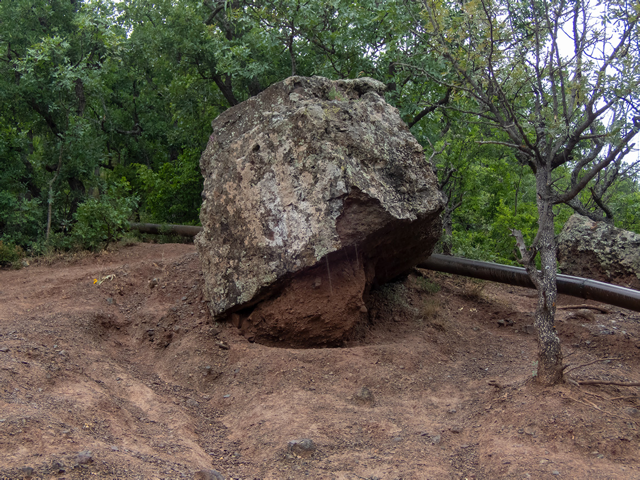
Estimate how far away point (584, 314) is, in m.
5.668
